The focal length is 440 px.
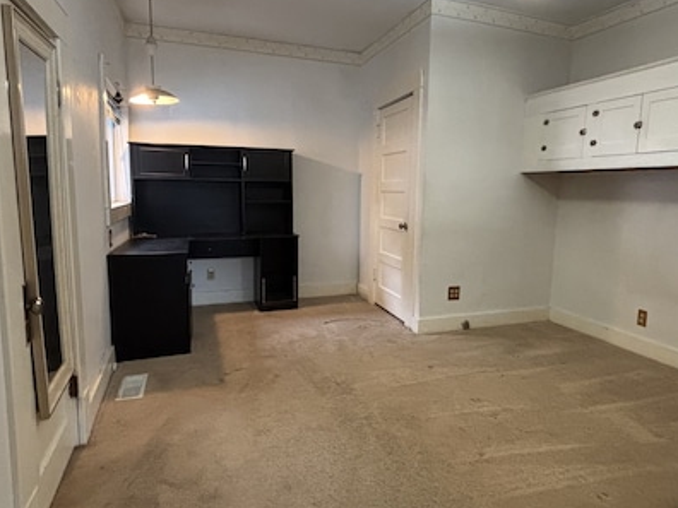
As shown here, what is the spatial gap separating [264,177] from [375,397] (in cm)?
273

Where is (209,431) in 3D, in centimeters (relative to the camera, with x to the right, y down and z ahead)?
(-64, 89, 231)

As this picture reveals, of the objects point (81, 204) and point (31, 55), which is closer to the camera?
point (31, 55)

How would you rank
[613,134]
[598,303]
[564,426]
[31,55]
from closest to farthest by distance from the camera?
1. [31,55]
2. [564,426]
3. [613,134]
4. [598,303]

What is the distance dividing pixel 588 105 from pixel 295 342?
2.87 metres

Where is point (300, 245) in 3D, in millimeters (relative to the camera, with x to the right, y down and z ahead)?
(-402, -101, 5002)

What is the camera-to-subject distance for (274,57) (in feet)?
15.3

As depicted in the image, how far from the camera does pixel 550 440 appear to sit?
2145mm

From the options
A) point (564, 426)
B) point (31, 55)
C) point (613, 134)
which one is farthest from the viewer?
point (613, 134)

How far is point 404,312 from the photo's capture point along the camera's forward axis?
401 cm

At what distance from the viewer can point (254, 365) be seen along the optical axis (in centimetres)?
313

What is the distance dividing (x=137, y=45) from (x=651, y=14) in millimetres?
4375

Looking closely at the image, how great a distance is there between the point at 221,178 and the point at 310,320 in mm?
1692

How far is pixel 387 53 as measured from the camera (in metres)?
4.26

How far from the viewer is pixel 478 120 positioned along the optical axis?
12.1ft

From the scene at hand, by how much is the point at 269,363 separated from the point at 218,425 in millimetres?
812

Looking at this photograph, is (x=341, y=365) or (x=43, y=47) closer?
(x=43, y=47)

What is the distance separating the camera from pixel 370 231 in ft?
15.9

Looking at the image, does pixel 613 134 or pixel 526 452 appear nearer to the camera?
pixel 526 452

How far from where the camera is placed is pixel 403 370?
3010 mm

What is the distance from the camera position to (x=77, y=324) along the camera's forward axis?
2307mm

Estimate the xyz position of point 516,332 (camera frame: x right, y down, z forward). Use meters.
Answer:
(1.56, 0.68, 3.77)

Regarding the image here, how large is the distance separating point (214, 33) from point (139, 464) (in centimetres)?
391
